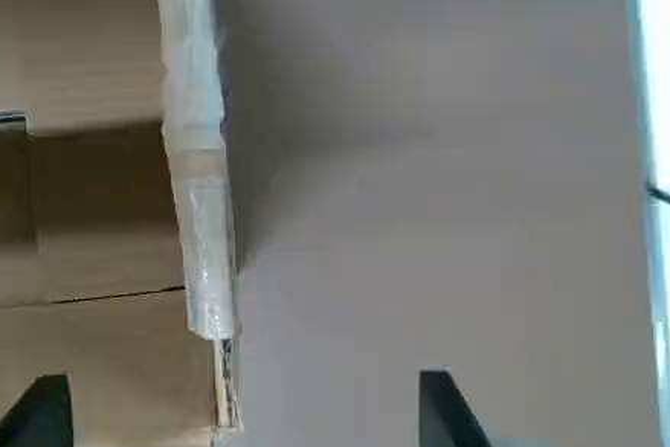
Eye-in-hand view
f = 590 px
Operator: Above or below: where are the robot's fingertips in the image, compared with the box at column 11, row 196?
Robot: In the image, the robot's fingertips are below the box at column 11, row 196.
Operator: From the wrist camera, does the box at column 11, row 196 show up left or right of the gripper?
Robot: Going by the photo, left.
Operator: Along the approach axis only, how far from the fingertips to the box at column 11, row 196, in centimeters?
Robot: Around 20.2 cm to go.
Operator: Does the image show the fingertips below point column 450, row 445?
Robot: No.
